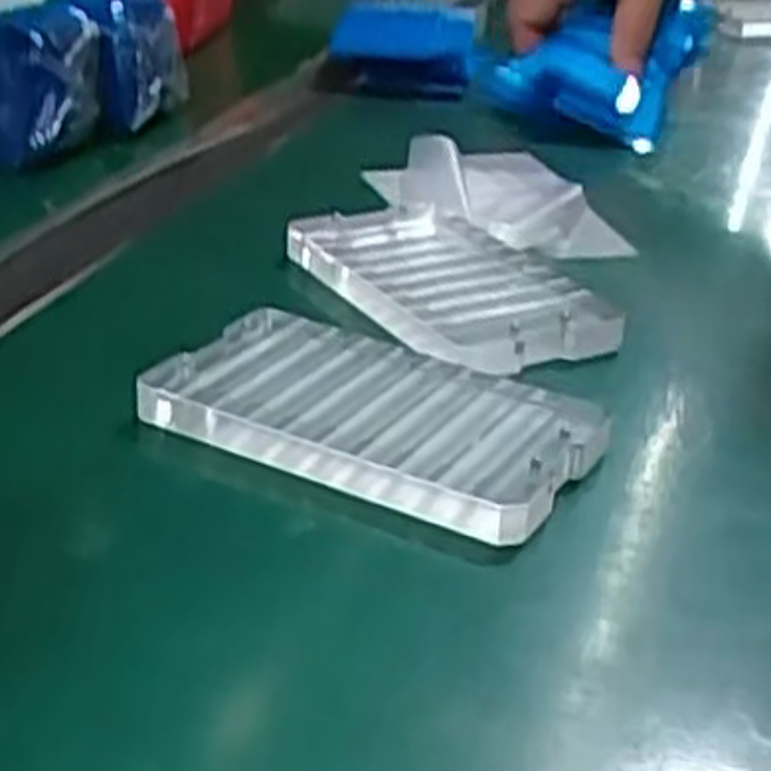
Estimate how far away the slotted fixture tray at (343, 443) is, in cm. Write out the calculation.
Endpoints: (162, 359), (569, 484)
Real size ≈ 12.1 cm
Size in pixels = sqrt((569 - 162)^2 + (484 - 359)^2) = 426 px
Focal length ≈ 1280 px
Depth = focal length * real size / size in pixels = 1280 * 12.1 / 426 = 36.4 cm
